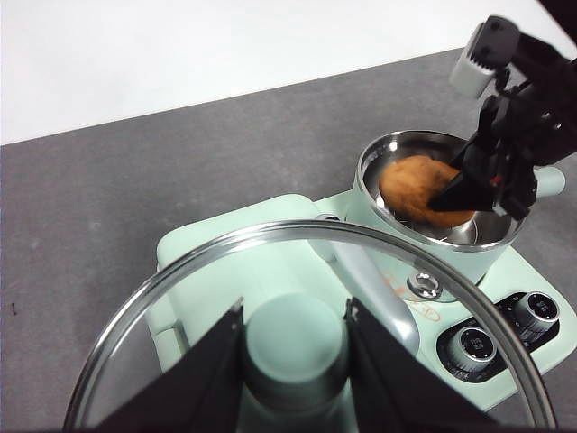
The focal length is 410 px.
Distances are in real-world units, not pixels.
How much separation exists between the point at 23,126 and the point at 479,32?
576mm

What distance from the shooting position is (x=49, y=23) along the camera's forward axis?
1.628 feet

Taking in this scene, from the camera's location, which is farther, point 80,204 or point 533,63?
point 80,204

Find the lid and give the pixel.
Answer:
(297, 244)

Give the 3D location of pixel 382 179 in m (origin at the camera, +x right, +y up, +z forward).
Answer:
(0.086, 0.036, 0.403)

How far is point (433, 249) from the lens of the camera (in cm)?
33.9

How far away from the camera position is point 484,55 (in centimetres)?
29.5

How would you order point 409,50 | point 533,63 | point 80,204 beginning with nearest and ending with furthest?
point 533,63 < point 80,204 < point 409,50

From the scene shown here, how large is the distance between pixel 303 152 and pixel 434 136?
0.23 metres

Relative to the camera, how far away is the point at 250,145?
613 millimetres

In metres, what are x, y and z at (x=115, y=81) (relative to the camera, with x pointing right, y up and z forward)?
(-0.255, 0.193, 0.586)

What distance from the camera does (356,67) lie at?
78.5 cm

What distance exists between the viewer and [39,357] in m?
0.38

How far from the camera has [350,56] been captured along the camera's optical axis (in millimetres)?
760

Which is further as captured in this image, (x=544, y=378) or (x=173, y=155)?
(x=173, y=155)

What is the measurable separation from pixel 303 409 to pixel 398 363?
0.03 m

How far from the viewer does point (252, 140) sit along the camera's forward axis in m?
0.62

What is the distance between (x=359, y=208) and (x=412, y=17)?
55.4cm
